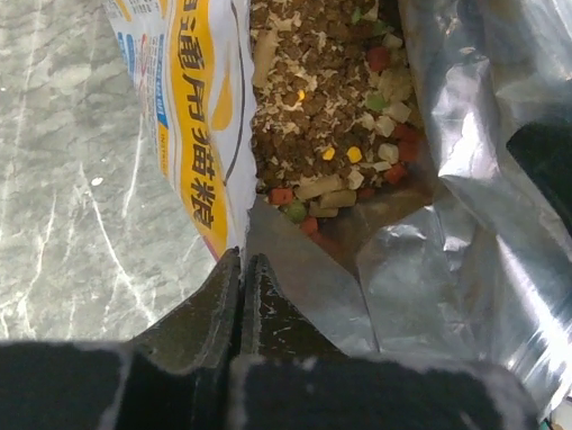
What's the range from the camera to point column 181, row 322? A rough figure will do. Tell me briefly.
From the lens, point column 181, row 322 is about 0.09 m away.
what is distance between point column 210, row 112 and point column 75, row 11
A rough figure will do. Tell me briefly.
Measured point to point, point column 210, row 112 and point column 75, row 11 are 0.22 m apart.
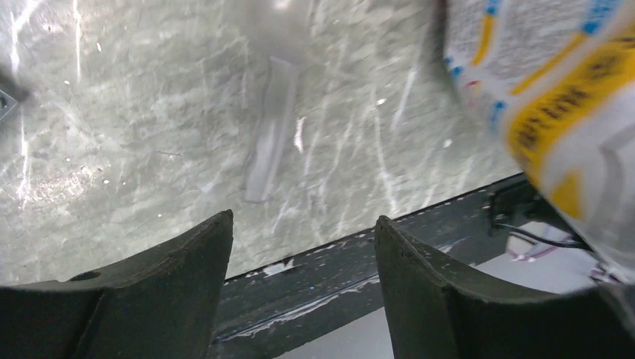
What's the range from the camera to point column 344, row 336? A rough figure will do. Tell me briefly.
From the lens, point column 344, row 336 is about 0.39 m away.
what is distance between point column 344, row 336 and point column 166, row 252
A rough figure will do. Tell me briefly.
Measured point to point, point column 344, row 336 and point column 166, row 252 are 0.35 m apart.
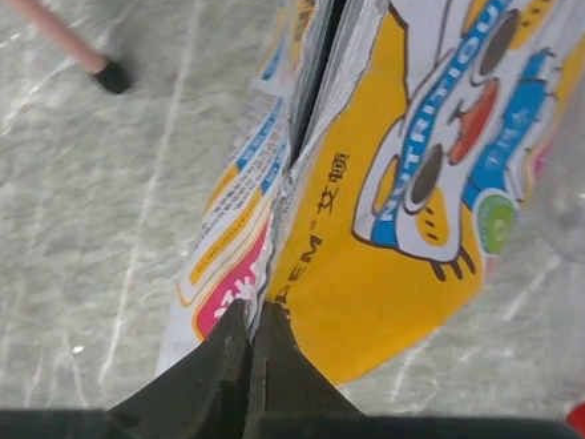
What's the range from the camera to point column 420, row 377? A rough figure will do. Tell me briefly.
From the lens, point column 420, row 377 is about 0.43 m away.
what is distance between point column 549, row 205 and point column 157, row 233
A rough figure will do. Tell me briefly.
Measured point to point, point column 549, row 205 and point column 157, row 233 are 0.28 m apart.
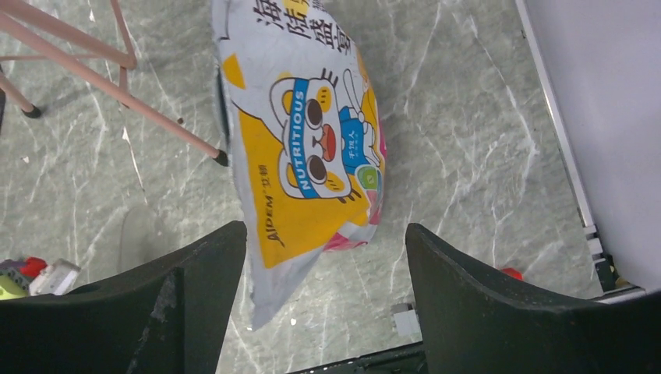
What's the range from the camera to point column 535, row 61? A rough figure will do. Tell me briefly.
From the lens, point column 535, row 61 is about 0.46 m away.
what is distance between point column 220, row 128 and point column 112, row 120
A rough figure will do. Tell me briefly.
Measured point to point, point column 220, row 128 and point column 112, row 120 are 0.18 m apart.
